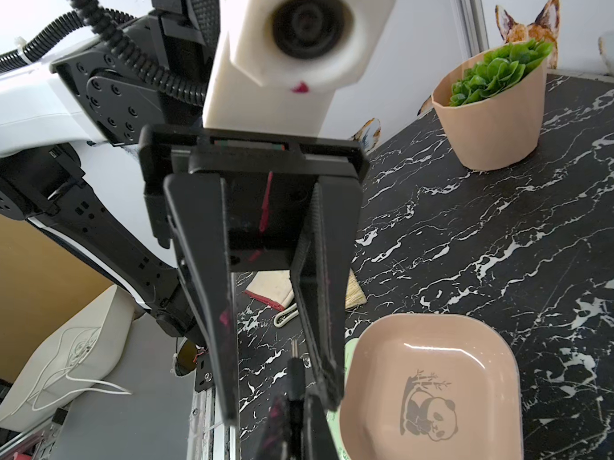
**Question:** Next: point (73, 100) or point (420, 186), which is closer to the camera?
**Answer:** point (73, 100)

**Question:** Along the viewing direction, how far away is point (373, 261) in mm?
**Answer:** approximately 480 millimetres

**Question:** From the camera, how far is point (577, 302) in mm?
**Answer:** approximately 300 millimetres

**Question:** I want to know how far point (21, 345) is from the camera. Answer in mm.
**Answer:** approximately 1007 millimetres

